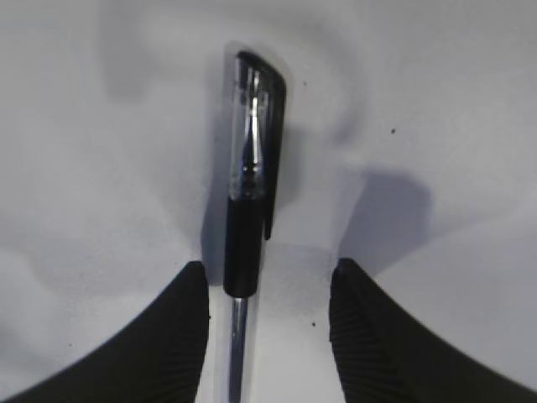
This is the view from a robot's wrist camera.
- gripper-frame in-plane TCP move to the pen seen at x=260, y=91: left by 0.0 in and up by 2.1 in
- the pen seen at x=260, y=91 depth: 4.0 in
